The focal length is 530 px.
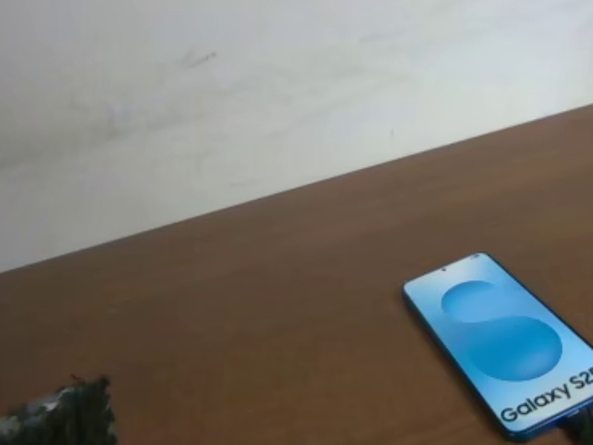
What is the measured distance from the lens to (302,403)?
33.5cm

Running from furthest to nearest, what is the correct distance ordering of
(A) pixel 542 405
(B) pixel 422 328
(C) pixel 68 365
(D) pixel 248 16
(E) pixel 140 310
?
(D) pixel 248 16 → (E) pixel 140 310 → (C) pixel 68 365 → (B) pixel 422 328 → (A) pixel 542 405

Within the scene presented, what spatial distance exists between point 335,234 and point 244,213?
0.143 meters

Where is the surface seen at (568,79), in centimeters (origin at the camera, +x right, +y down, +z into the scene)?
(32.8, -17.3, 59.7)

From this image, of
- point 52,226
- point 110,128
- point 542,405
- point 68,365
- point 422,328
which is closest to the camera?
point 542,405

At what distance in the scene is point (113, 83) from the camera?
1.881 feet

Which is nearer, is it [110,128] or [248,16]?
[248,16]

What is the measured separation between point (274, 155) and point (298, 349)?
0.957 feet

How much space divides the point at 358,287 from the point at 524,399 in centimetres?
17.4

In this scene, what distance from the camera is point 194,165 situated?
61.8 centimetres

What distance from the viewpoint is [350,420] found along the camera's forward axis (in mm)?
313

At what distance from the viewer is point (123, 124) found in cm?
59.3

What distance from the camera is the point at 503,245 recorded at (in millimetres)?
416

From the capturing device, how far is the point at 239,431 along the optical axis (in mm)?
332

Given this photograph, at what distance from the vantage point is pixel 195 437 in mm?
339

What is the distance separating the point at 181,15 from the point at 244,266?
26.3cm

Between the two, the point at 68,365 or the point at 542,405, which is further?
the point at 68,365

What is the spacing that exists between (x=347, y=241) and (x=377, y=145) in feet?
0.564

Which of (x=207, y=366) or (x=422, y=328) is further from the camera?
(x=207, y=366)

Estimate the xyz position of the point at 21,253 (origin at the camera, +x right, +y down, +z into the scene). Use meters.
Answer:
(-0.319, 0.037, 0.653)

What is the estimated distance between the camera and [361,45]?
56.9 centimetres

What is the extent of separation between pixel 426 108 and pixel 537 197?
0.191m

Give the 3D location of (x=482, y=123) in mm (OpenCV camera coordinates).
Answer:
(226, -121, 615)
